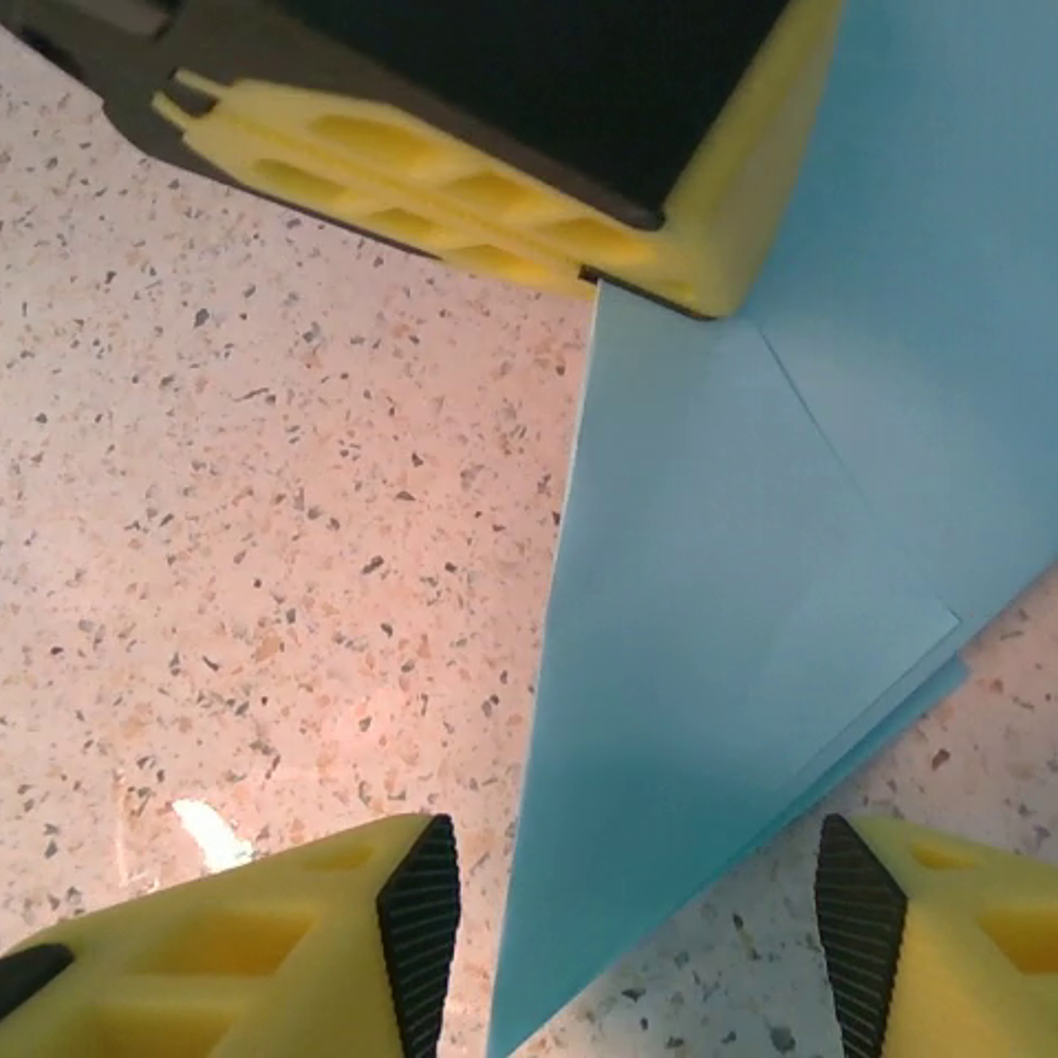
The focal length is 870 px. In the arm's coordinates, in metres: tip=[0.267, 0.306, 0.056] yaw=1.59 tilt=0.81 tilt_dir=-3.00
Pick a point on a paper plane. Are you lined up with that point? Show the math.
Paper plane: pixel (799, 554)
Spot straight below the gripper: (671, 854)
Error right in the picture ≈ 0.021 m
Error up in the picture ≈ 0.045 m
Picture right, in the arm's axes = (cos(yaw), sin(yaw)) = (cos(1.59), sin(1.59)) = (-0.019, 1.000)
Picture up, in the arm's axes = (-sin(yaw), cos(yaw)) = (-1.000, -0.019)
Move = error right × picture right + error up × picture up = 0.021 × (-0.019, 1.000) + 0.045 × (-1.000, -0.019) = (-0.045, 0.020) m
Target = tip + move = (0.267, 0.306) + (-0.045, 0.020) = (0.222, 0.326) m
Length of the move = √((-0.045)² + 0.020²) = 0.049 m
Lined up (within 0.02 m)? 0.049 ≥ 0.02, so no
